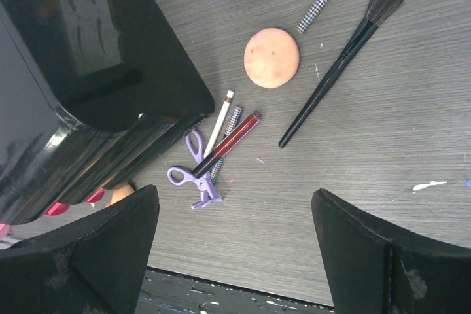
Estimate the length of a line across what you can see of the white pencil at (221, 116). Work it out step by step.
True size ≈ 8.6 cm
Edges: (207, 155), (232, 90)
Size in the image = √((232 − 207)² + (155 − 90)²) = 70 px
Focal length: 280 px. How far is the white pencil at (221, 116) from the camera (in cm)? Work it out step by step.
Distance from the camera = focal length × true size / size in the image = 280 × 8.6 / 70 = 34.4 cm
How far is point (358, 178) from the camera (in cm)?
28.4
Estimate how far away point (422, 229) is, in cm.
26.8
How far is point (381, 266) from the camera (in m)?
0.08
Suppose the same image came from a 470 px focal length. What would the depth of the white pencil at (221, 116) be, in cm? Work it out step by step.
Distance from the camera = focal length × true size / size in the image = 470 × 8.6 / 70 = 57.7 cm
